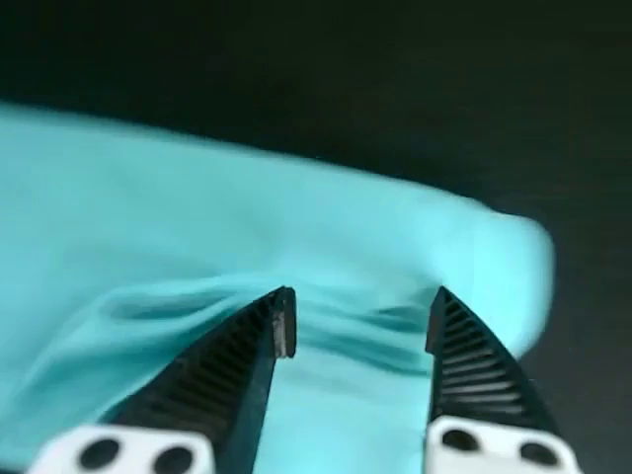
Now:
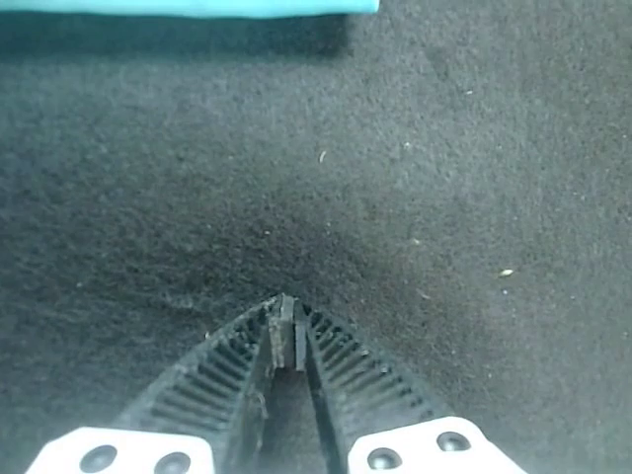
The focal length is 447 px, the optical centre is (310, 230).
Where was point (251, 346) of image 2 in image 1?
on the gripper
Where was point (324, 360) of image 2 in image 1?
on the gripper
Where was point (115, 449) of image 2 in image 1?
on the gripper
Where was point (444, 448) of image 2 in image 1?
on the gripper
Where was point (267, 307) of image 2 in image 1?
on the gripper
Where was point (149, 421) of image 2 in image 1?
on the gripper
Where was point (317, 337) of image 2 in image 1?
on the gripper
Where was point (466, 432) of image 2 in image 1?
on the gripper
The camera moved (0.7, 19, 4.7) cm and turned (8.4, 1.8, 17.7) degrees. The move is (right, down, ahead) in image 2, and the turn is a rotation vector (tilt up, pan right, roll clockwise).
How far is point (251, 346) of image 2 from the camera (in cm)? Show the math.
Same point in image 1: it moves with the camera, so can't triangulate
Depth: about 10.4 cm
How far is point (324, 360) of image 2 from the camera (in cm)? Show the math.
Same point in image 1: it moves with the camera, so can't triangulate
Depth: about 9.9 cm
